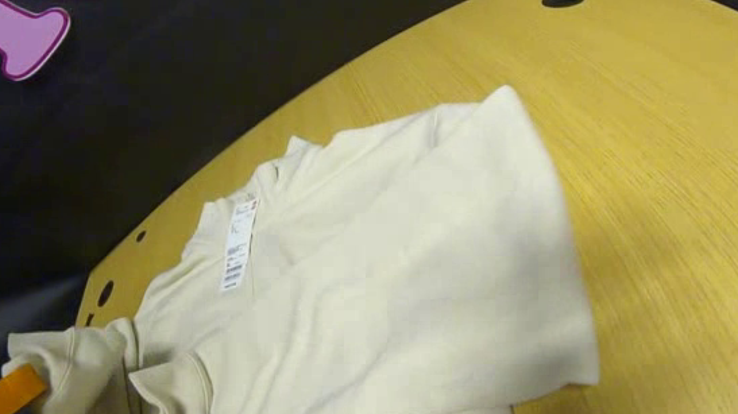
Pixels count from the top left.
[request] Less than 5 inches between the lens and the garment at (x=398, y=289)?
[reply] Nope.
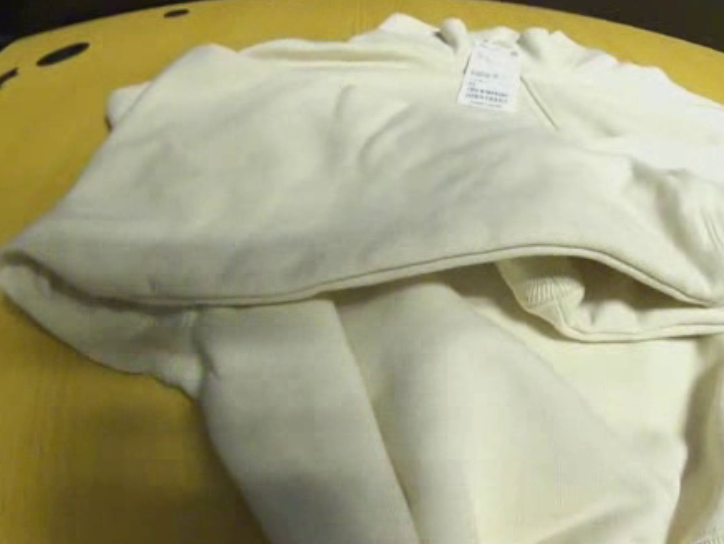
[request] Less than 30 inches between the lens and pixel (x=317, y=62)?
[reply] Yep.
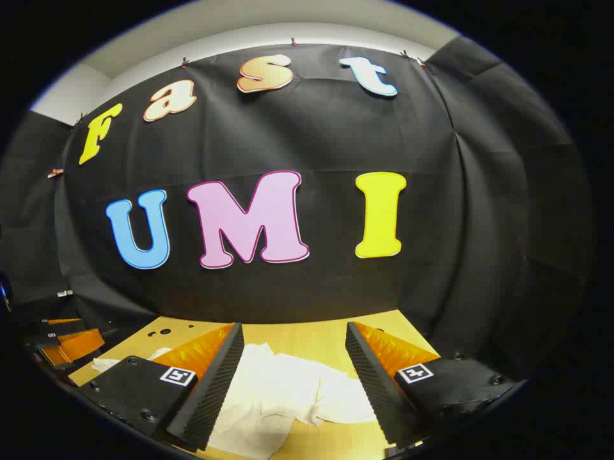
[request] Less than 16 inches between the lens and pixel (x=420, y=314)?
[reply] Nope.
